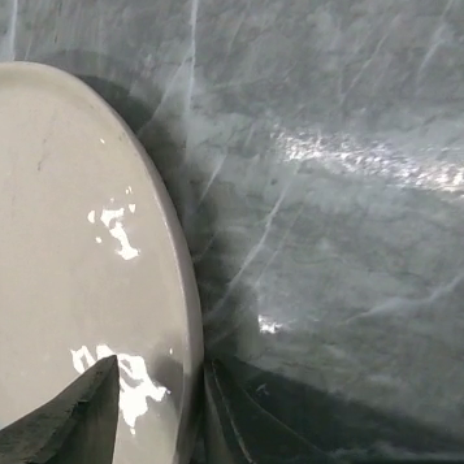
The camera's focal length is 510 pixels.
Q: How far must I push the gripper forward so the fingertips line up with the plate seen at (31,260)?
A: 2.5 inches in the pointing direction.
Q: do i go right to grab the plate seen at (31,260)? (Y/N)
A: N.
